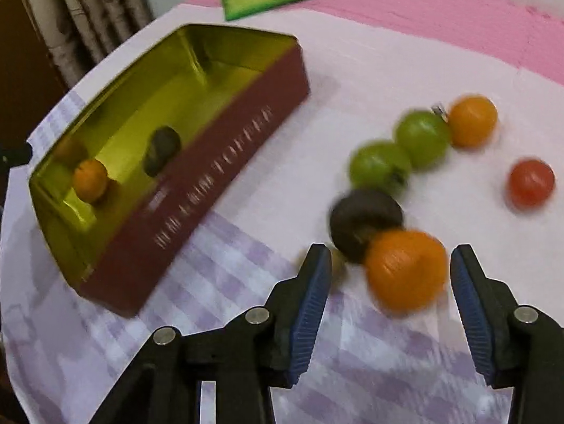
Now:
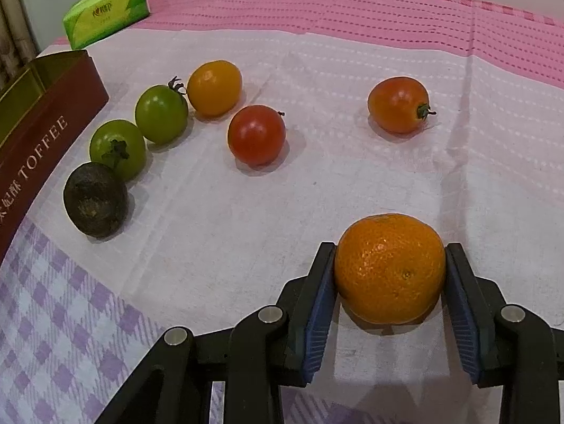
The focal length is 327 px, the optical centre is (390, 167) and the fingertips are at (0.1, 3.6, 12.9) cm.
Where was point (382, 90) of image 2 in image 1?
out of view
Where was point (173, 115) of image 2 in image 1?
[439, 143]
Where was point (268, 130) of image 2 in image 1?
[546, 183]
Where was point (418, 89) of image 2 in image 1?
out of view
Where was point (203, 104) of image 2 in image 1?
[464, 136]
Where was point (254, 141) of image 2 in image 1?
[536, 192]
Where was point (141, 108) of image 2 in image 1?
[405, 130]
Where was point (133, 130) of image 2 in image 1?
[401, 153]
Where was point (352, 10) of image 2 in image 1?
[550, 48]
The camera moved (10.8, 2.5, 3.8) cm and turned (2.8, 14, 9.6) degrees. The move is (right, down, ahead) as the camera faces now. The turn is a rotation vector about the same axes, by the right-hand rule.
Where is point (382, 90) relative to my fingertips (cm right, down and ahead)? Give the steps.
In image 1: out of view, so can't triangulate
Depth by eye ≈ 17.4 cm
Right of the camera = (x − centre x) × depth / focal length = (382 − 390) × 17.4 / 327 = -0.4 cm
Down from the camera = (y − centre y) × depth / focal length = (90 − 167) × 17.4 / 327 = -4.1 cm
Offset = (right, down, depth) − fingertips = (-0.4, -4.1, 17.4) − (0.1, 3.6, 12.9) = (-0.5, -7.7, 4.5) cm
Between the fingers? no
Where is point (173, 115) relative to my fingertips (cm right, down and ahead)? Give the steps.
In image 1: (439, 143)
Lens distortion: too large to triangulate
Depth by eye ≈ 15.8 cm
Right of the camera ≈ -12.6 cm
Down from the camera ≈ -3.1 cm
Offset = (right, down, depth) − fingertips = (-12.6, -3.1, 15.8) − (0.1, 3.6, 12.9) = (-12.7, -6.7, 2.9) cm
Between the fingers? no
